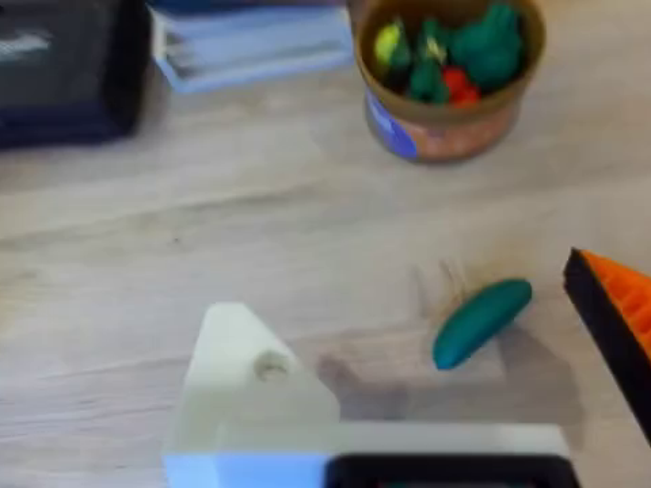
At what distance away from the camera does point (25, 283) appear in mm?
453

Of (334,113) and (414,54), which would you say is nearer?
(414,54)

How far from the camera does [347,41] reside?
475 millimetres

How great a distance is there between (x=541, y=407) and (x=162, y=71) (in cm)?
47.8

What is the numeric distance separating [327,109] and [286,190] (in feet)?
0.309

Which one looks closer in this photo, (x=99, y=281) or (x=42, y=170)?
(x=99, y=281)

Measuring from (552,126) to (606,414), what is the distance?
0.243 m

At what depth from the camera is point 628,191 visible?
40.2 cm

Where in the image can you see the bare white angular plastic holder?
(252, 387)

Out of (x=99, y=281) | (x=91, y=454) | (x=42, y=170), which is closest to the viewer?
(x=91, y=454)

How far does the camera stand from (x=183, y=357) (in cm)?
40.5

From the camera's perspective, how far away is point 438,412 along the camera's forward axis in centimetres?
36.0

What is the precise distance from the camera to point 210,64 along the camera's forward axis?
503 millimetres

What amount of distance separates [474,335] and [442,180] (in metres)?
0.146

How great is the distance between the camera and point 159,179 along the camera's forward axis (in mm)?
475

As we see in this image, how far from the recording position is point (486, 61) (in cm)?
37.3

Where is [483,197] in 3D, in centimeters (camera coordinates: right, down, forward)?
(13.5, -4.0, 41.9)

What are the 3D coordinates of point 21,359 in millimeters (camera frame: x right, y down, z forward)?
(-259, 99, 426)
